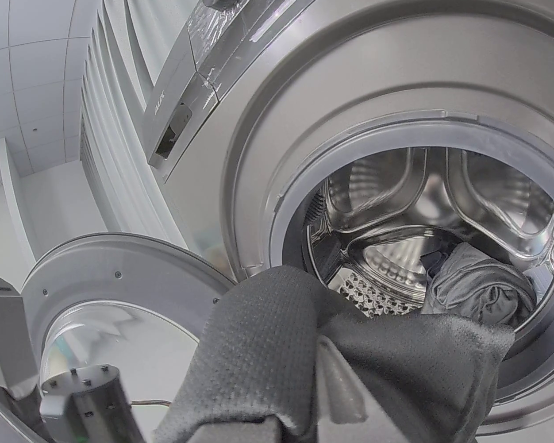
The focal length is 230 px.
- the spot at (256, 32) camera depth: 0.149 metres
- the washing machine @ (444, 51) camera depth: 0.091 metres
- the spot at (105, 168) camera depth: 1.741 metres
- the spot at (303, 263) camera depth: 0.290 metres
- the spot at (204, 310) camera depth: 0.271 metres
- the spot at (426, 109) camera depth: 0.114 metres
